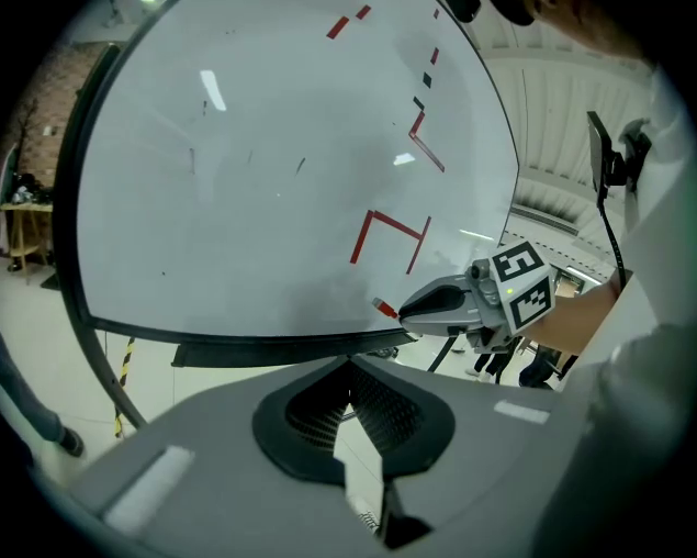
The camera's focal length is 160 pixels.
1. Where along the depth axis is point <221, 192>, counting from the camera? Tell me briefly.
12.8 cm from the camera.
2. What's the straight distance from the whiteboard at <272, 164> over to point <434, 271>? Tell me briefly.
39.2 cm
3. What's the spatial distance between point <221, 192> and point <274, 397>? Tell me briefly.
About 17.9 cm.
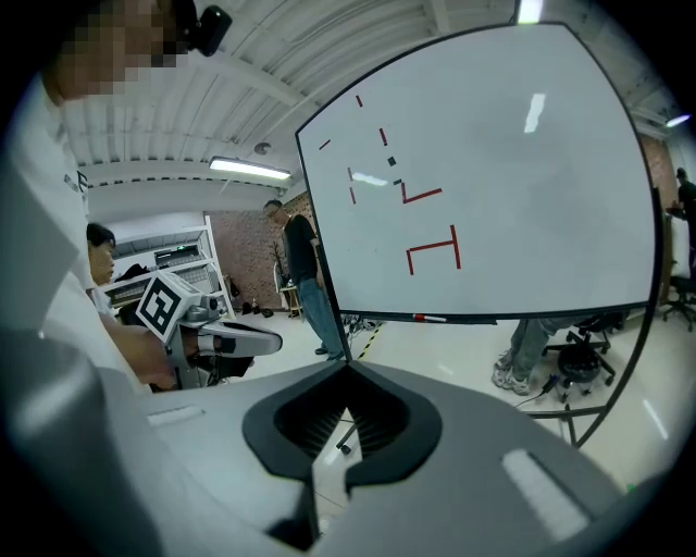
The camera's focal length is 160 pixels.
4. Where along the depth axis is the marker at <426, 318>, counting from the camera? Tell me briefly.
48.8 cm from the camera.
5. What's the straight distance from point <442, 147> over to point <236, 169>? Tell me briefly.
227.5 cm
6. What's the spatial distance between point <232, 239> and point <385, 282>? Tell me briefly.
About 539.3 cm.
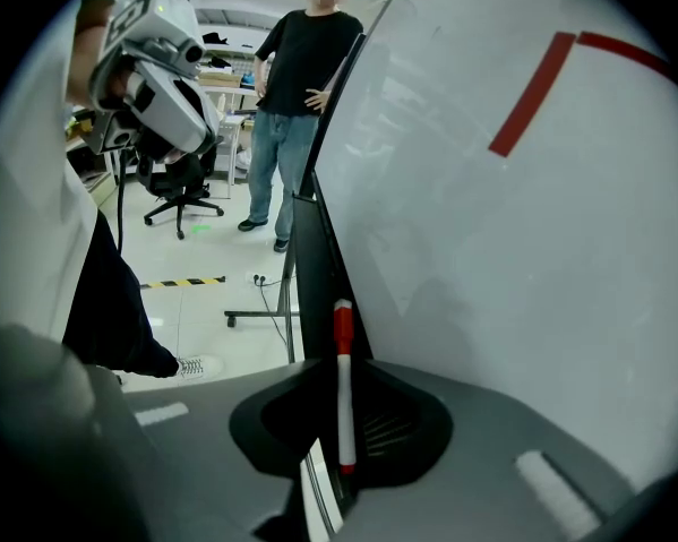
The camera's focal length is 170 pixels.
7. Where along the depth axis is the red cap at <342, 326>, counting from the camera? Tell me briefly.
12.6 cm from the camera.
8. What's the straight distance from point <431, 215> over to point <461, 343>? Tell me briefly.
6.4 cm
9. What's the spatial distance between the red cap at <342, 326> and the whiteboard marker at <342, 403>? Tell me briefly.
About 5.5 cm.
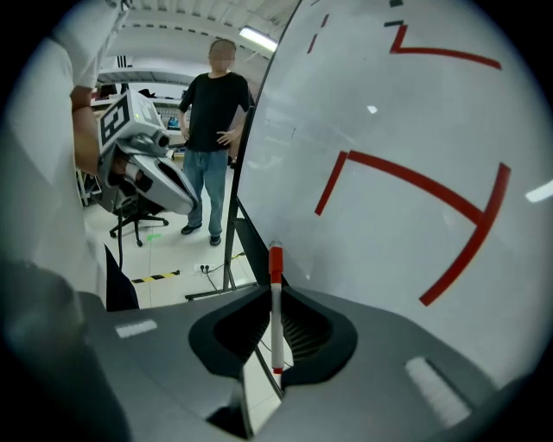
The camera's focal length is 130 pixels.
10. Where along the depth axis is the whiteboard marker at <275, 305>, counting from the camera? Tell me briefly.
10.3 cm from the camera.
11. What's the straight distance from the whiteboard marker at <275, 305> over to point <158, 222>? Tell me briefly.
168.5 cm
12. What's the spatial distance between point <272, 186> and the person at <212, 113>? Tell me briefly.
About 97.8 cm.
